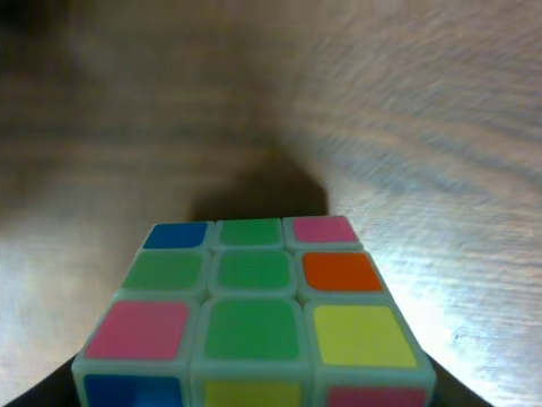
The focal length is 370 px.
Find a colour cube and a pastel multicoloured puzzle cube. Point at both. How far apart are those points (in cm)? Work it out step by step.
Colour cube: pixel (265, 351), depth ≈ 6.1 cm
Pastel multicoloured puzzle cube: pixel (253, 273), depth ≈ 8.1 cm
Offset across the image ≈ 0.9 cm
Depth offset = 8.1 - 6.1 = 2.0 cm
Total distance = √(offset across the image² + depth offset²) = √(0.9² + 2.0²) = 2.2 cm
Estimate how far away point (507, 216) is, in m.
0.112
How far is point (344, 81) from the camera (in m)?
0.106
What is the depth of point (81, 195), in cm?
11.7
